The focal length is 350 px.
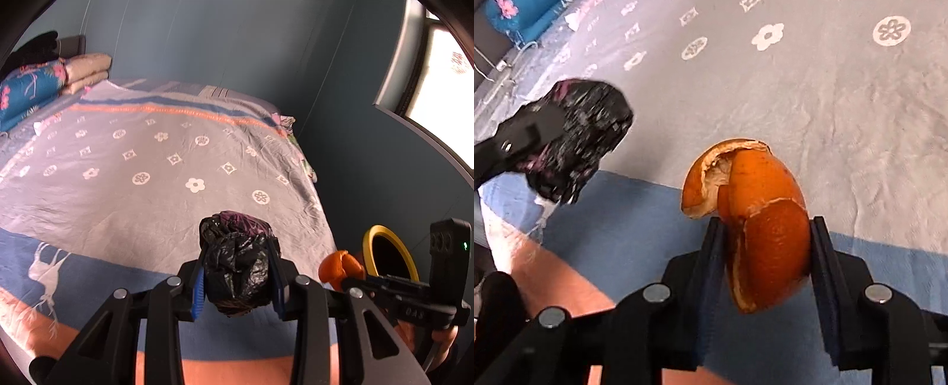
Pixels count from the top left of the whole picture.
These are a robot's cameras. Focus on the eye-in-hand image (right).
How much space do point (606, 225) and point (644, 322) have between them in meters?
0.331

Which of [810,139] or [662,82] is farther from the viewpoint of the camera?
[662,82]

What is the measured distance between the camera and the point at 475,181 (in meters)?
0.138

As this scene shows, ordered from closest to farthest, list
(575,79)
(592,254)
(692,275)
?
(692,275), (575,79), (592,254)

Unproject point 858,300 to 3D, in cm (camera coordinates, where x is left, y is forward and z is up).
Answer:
(-3.5, 7.8, -2.8)

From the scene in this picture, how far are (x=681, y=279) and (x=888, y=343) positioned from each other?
0.055 metres

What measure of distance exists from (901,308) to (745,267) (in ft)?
0.173

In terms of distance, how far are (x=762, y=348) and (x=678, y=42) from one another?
0.472 m

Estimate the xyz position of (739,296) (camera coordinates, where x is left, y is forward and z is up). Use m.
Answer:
(-0.009, 0.118, -0.036)

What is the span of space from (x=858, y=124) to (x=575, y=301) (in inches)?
13.25

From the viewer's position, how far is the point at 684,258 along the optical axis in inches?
4.00

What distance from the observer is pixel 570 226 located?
423 mm

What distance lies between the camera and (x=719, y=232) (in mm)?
113

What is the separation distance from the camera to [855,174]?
0.252m

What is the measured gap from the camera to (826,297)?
0.084 meters

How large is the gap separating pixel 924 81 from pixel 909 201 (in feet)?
0.382

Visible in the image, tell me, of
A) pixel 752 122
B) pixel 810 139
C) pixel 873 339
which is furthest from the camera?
pixel 752 122

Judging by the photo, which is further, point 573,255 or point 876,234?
point 573,255

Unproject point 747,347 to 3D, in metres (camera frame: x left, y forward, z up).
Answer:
(-0.022, 0.234, -0.113)

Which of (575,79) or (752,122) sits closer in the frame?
(575,79)

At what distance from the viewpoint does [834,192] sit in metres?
0.256

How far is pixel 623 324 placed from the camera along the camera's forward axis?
0.248 ft

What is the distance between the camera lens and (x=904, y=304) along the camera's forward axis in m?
0.072
